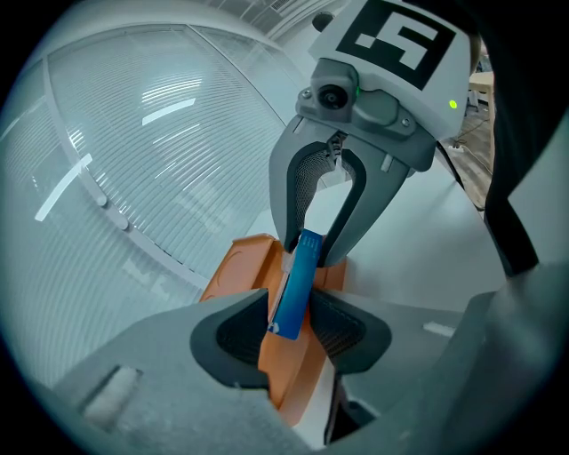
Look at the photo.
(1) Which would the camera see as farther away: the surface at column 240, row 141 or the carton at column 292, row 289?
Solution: Looks like the surface at column 240, row 141.
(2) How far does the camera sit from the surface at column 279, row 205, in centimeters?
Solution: Close to 13 cm.
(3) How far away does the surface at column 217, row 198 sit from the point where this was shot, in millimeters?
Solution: That's 470 mm.
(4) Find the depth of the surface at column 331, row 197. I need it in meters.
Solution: Around 0.33 m.
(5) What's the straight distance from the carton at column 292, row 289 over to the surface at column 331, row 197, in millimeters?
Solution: Somewhere around 301 mm.
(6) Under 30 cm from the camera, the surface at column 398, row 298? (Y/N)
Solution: Y
